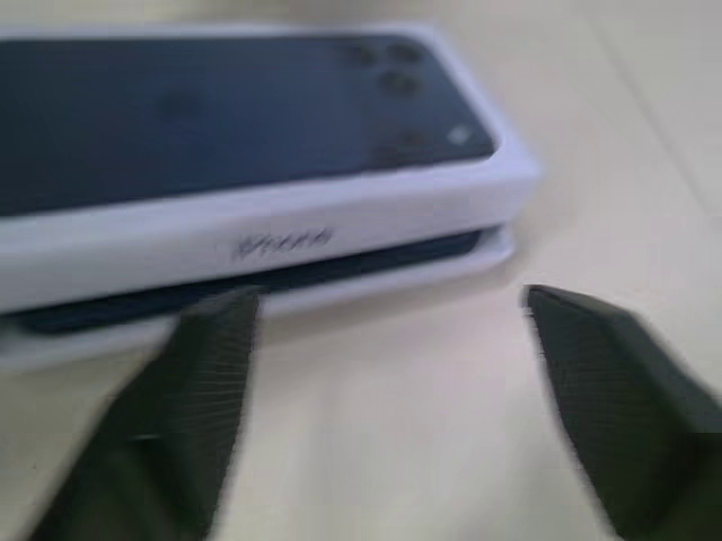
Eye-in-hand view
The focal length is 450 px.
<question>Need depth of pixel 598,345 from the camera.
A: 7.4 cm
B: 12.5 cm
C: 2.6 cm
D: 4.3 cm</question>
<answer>A</answer>
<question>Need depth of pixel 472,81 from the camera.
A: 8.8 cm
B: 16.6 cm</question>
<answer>B</answer>
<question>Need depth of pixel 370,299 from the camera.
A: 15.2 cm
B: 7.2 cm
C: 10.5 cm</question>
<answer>A</answer>
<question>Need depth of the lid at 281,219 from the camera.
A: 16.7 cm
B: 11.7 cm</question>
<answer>B</answer>
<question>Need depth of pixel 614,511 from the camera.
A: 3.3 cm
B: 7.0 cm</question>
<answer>B</answer>
